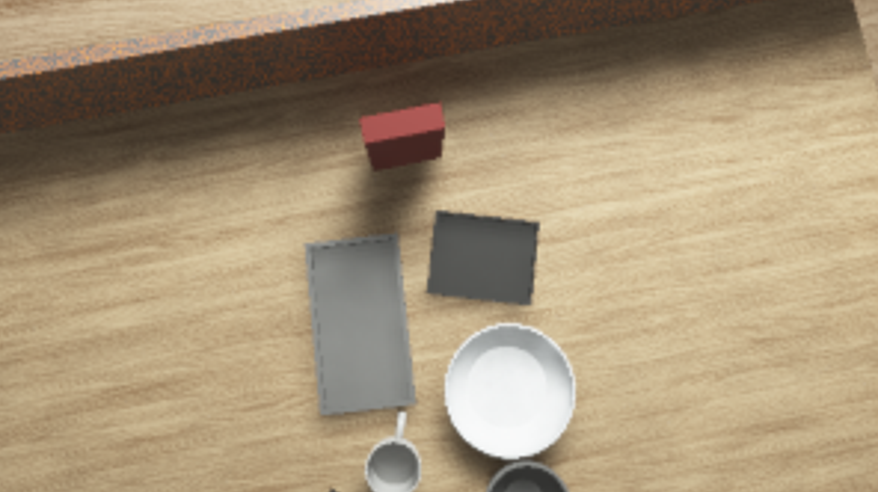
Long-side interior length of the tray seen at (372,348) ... 212 mm
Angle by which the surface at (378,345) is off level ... 0°
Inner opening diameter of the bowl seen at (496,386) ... 162 mm
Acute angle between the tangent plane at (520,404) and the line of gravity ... 89°
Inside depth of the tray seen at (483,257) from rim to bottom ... 12 mm
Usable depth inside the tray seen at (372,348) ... 11 mm
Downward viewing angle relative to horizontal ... 86°
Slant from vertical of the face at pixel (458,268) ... 90°
